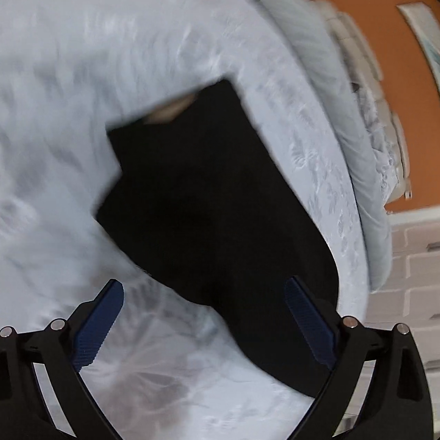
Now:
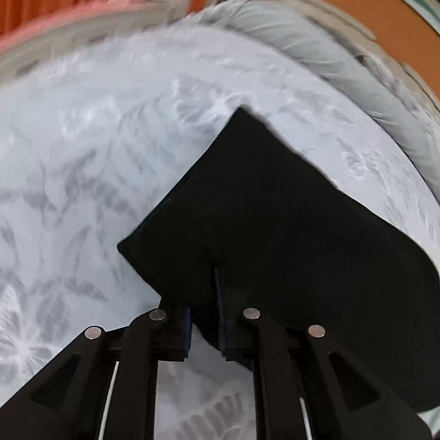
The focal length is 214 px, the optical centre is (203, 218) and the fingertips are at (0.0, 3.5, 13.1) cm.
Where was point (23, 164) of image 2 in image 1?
[40, 44]
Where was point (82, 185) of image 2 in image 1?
[89, 79]
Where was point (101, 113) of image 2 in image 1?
[121, 26]
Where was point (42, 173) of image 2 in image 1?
[56, 58]
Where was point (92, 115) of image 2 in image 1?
[113, 26]
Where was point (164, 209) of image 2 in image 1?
[148, 125]
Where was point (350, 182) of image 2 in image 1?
[287, 167]
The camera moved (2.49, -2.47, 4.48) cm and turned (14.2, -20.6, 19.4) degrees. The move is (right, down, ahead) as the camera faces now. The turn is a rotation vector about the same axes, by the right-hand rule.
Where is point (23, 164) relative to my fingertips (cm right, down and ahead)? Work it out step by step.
In image 1: (40, 44)
Lens distortion: too large to triangulate
Depth by eye ≈ 13.8 cm
Right of the camera ≈ -16.4 cm
Down from the camera ≈ -4.9 cm
Offset = (right, down, depth) - fingertips = (-16.4, -4.9, 13.8) - (0.0, 3.5, 13.1) = (-16.4, -8.4, 0.7) cm
Between the fingers? no
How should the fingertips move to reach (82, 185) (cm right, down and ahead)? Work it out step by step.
In image 1: (89, 79)
Lens distortion: too large to triangulate
Depth by eye ≈ 14.5 cm
Right of the camera ≈ -9.3 cm
Down from the camera ≈ -2.5 cm
Offset = (right, down, depth) - fingertips = (-9.3, -2.5, 14.5) - (0.0, 3.5, 13.1) = (-9.3, -6.0, 1.4) cm
Between the fingers? no
